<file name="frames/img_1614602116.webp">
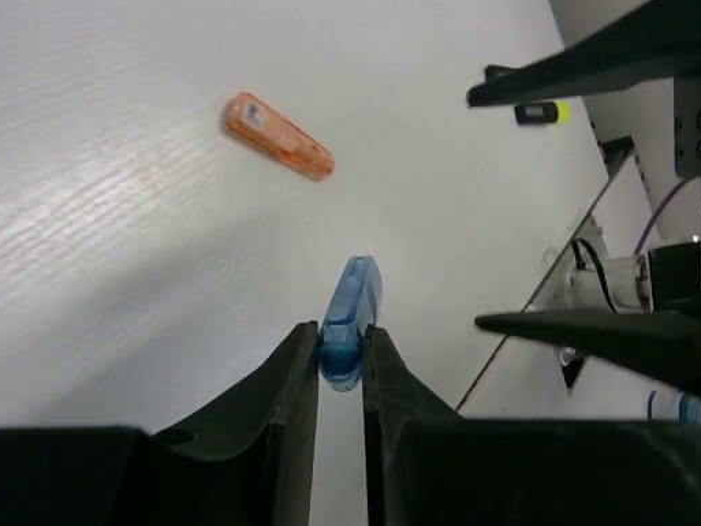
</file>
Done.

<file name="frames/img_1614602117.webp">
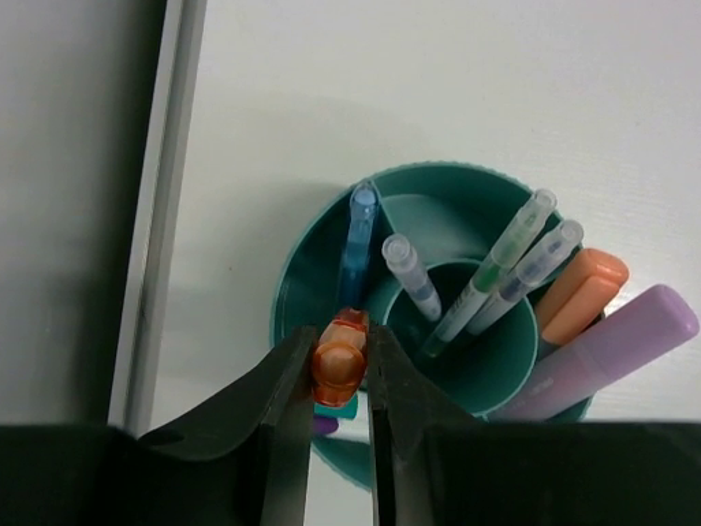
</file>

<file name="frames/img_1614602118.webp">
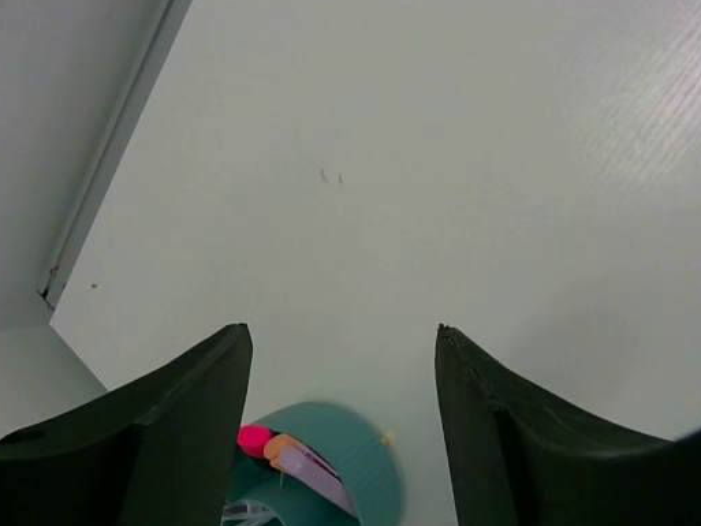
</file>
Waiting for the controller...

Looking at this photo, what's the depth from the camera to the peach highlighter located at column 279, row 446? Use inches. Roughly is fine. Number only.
14
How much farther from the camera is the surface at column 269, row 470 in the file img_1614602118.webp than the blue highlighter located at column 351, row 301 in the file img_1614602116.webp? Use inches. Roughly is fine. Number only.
11
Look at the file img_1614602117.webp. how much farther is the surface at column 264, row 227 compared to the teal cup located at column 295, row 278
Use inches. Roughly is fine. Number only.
4
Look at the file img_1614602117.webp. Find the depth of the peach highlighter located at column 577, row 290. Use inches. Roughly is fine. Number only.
9
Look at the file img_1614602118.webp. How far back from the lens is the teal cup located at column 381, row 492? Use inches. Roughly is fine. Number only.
16
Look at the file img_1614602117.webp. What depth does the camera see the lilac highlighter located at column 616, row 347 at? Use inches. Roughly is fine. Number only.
8
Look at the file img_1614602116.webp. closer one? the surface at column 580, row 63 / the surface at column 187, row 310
surface at column 580, row 63
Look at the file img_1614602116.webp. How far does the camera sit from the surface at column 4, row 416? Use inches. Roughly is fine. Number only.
10
